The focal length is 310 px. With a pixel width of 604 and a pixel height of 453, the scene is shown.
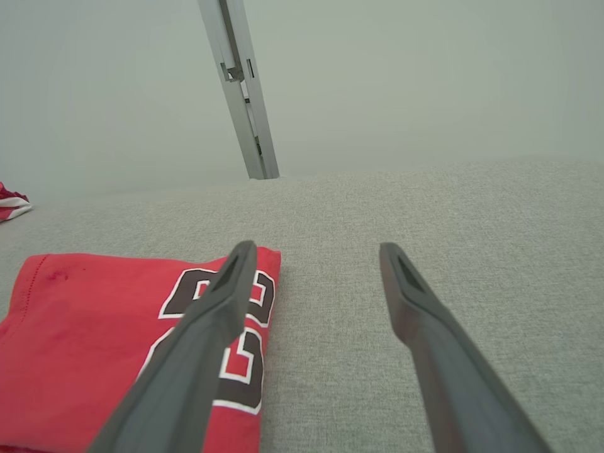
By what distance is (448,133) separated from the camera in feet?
2.23

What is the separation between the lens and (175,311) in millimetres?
199

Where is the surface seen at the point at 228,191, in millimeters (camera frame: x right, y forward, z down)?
(-102, 436, -49)

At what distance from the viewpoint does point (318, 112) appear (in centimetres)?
67.9

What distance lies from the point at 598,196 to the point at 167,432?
41.8cm

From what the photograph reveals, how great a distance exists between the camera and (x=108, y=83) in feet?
2.22

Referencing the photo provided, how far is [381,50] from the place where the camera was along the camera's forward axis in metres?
0.60

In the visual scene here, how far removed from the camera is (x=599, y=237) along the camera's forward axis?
252 mm

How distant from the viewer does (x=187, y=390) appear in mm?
61

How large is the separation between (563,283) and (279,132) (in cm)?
60.6

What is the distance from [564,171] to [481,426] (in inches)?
16.88

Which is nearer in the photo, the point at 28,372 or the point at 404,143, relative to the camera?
the point at 28,372

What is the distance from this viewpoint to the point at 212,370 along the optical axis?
0.07 meters

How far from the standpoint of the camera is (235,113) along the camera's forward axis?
69.6 cm

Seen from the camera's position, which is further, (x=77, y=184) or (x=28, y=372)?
(x=77, y=184)

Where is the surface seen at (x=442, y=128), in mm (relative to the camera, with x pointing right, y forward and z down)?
(310, 675, -217)

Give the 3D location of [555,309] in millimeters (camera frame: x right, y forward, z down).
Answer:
(171, 201, 56)

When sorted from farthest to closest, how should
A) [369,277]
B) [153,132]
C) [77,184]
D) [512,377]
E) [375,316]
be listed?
[77,184] > [153,132] > [369,277] > [375,316] > [512,377]

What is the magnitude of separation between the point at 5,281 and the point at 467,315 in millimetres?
446

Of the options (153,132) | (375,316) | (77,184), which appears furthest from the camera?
(77,184)

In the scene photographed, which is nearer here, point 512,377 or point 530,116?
point 512,377

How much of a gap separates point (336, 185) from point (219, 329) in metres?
0.34

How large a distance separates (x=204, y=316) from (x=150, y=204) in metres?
0.41
